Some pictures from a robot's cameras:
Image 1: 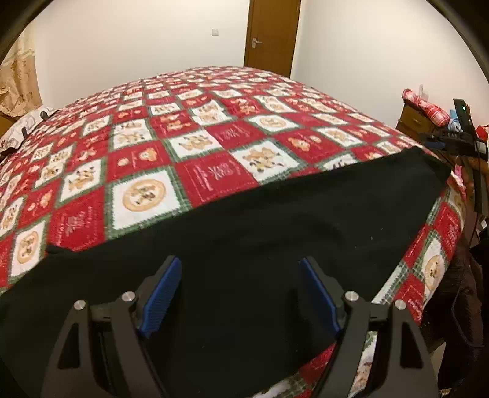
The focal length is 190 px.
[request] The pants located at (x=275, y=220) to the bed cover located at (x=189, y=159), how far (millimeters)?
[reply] 145 millimeters.
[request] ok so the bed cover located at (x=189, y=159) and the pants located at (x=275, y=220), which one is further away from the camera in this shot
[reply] The bed cover.
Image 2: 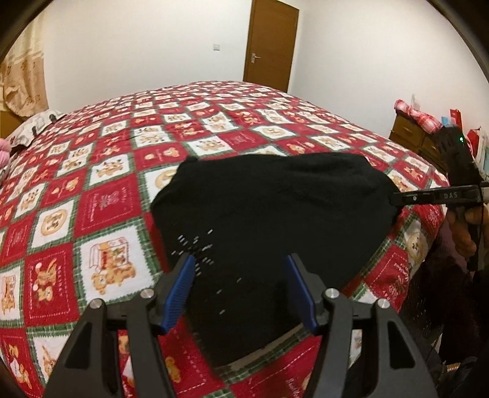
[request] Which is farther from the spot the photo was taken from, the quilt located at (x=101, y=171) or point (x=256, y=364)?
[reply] The quilt located at (x=101, y=171).
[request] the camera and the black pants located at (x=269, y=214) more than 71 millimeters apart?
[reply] Yes.
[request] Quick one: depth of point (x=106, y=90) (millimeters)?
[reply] 1302 millimeters.
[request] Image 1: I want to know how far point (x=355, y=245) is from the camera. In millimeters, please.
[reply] 145 millimeters.
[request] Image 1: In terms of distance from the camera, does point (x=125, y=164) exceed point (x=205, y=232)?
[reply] Yes.
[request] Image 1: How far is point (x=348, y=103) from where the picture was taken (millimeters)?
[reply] 1623 millimeters.
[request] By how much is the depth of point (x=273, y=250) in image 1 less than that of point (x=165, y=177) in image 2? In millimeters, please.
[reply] 96 millimeters.
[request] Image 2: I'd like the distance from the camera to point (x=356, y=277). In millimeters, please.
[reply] 156 millimeters.
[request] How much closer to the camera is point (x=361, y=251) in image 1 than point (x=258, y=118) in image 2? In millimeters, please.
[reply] 338 millimeters.
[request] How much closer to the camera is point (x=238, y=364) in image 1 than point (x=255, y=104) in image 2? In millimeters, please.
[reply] 528 millimeters.
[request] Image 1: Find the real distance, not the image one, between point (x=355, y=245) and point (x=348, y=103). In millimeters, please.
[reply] 2248 millimeters.
